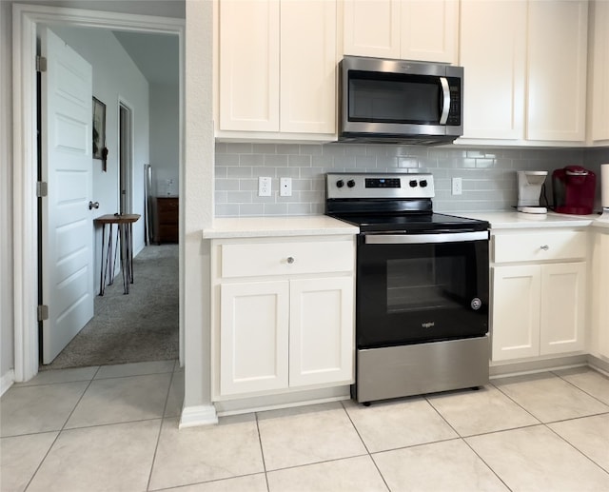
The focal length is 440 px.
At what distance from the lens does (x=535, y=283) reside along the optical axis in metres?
2.38

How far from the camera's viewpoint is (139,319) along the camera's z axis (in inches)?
139

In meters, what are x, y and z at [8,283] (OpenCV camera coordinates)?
(-1.59, 0.20, 2.34)

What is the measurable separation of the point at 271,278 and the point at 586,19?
2.54m

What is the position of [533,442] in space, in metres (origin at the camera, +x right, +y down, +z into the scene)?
(0.96, 0.82, 1.82)

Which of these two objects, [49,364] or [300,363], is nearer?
[300,363]

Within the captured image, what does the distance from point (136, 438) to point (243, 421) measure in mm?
462

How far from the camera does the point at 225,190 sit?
8.20 feet

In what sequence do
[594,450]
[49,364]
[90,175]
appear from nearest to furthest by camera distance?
[594,450] → [49,364] → [90,175]

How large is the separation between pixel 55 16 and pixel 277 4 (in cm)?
122

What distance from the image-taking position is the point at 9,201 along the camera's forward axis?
2.34 meters

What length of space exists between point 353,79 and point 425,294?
1.16m

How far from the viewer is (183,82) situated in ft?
8.43

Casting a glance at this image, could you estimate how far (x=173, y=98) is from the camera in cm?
811

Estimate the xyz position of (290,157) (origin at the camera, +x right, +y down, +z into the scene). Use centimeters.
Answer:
(-8, -52, 257)

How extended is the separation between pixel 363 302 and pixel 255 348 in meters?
0.55

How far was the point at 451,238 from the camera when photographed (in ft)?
7.04

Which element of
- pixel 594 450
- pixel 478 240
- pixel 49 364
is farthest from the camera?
pixel 49 364

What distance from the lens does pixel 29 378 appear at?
2.43m

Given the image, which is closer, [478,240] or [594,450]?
[594,450]

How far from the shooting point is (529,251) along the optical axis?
2.35 metres

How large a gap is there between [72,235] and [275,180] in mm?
1484
